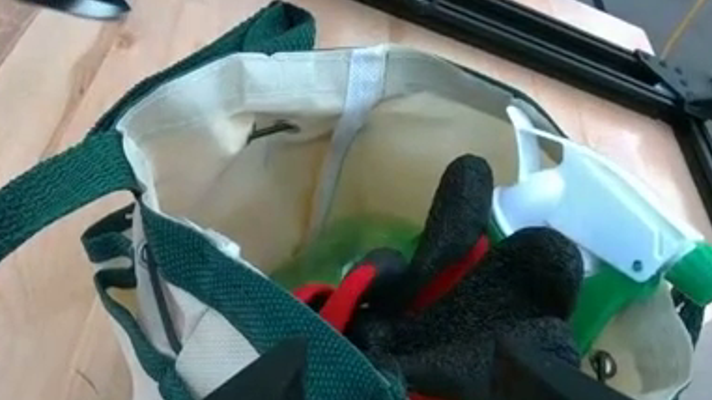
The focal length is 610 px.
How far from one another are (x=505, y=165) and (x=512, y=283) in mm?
60

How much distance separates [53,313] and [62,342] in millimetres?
15

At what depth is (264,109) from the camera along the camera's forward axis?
0.20 m

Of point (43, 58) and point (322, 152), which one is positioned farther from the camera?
point (43, 58)

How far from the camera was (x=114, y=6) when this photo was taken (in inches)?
15.97

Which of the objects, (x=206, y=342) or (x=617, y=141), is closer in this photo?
(x=206, y=342)

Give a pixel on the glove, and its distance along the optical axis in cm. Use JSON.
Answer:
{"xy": [473, 292], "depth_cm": 16.9}

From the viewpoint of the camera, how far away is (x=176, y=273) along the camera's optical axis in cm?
14.4

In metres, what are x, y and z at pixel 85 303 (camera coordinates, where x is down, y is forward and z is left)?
(0.047, 0.268, 0.123)

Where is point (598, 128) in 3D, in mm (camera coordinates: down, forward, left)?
(-62, 549, -214)

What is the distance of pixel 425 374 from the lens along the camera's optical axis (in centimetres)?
15.2

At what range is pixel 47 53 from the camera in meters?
0.36

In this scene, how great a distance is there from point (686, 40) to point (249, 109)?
344.3cm

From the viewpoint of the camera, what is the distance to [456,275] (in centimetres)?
17.9

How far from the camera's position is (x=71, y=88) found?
13.71 inches

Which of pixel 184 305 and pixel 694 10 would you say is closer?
pixel 184 305

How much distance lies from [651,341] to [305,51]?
14.5 cm

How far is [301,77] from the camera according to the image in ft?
0.68
